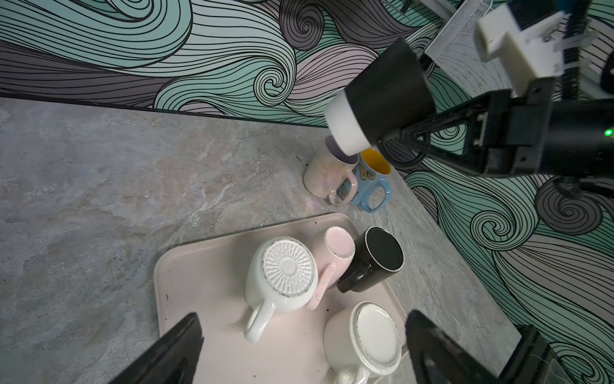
Would a student be correct in claiming the camera is closer to the pink mug @ x=331, y=245 than to the blue mug @ x=365, y=173?
Answer: yes
Which of the pink mug @ x=331, y=245 or the blue mug @ x=365, y=173 would a wiper moving upward from the image's bottom border reach sooner?
Answer: the pink mug
Is the part of the pink tray @ x=201, y=271 lost if only the left half of the frame is kept?
Answer: no
If the gripper moved sideways into the black mug @ x=378, y=260, which side of the gripper, right or left, would trail behind the contact, as the camera sees it?
Answer: left
Want the pink tray @ x=201, y=271 closer to the image centre? Push it from which side, right or left?
Answer: left
